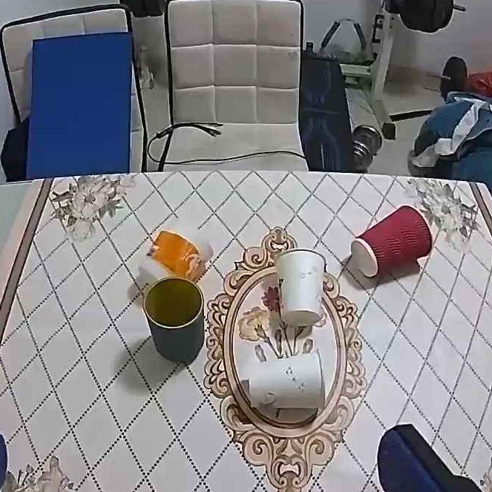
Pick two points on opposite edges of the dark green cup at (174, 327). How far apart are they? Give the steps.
Physical size ≈ 11.0 cm
Endpoints: (171, 278), (177, 362)
Apparent size = √((177 − 171)² + (362 − 278)²) = 84 px
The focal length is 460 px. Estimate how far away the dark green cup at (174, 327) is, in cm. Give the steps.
Distance from the camera = focal length × physical size ÷ apparent size = 460 × 11.0 ÷ 84 = 60.2 cm
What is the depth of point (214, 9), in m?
1.115
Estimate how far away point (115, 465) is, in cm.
52.6
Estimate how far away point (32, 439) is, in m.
0.547
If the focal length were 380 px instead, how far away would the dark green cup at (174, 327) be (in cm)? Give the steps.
Distance from the camera = focal length × physical size ÷ apparent size = 380 × 11.0 ÷ 84 = 49.8 cm
